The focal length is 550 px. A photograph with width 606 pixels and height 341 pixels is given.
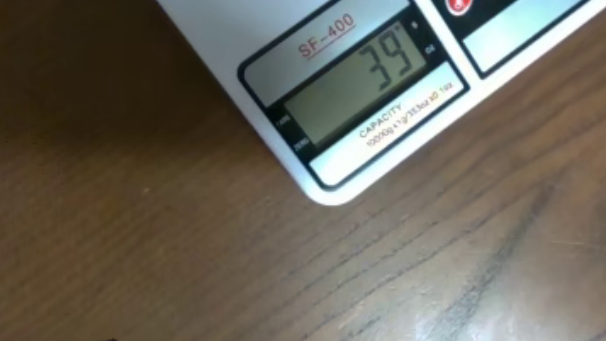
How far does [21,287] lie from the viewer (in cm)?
22.0

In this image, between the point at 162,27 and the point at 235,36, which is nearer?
the point at 235,36

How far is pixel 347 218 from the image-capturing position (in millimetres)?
220

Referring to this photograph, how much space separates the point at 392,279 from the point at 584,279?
3.33 inches

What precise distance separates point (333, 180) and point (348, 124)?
0.069 ft

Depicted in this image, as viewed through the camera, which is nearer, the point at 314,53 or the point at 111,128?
the point at 314,53

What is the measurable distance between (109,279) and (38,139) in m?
0.06

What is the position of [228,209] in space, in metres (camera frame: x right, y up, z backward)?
(-0.028, -0.015, -0.220)

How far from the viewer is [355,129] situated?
202 mm

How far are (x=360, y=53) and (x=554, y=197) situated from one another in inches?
4.04

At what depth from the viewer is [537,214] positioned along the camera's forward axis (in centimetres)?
22.0

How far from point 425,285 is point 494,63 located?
93 mm

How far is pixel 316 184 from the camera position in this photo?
7.99 inches

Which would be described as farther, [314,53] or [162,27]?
[162,27]

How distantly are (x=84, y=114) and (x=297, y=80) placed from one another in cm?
8.2

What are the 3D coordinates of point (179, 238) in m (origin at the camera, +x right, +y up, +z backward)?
(-0.046, -0.026, -0.220)

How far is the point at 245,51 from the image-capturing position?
0.20m

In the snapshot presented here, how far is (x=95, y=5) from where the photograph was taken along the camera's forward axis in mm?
218

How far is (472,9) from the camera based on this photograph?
200 mm

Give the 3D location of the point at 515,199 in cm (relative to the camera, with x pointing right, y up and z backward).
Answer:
(8.9, -1.2, -22.0)

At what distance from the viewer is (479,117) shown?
0.721ft
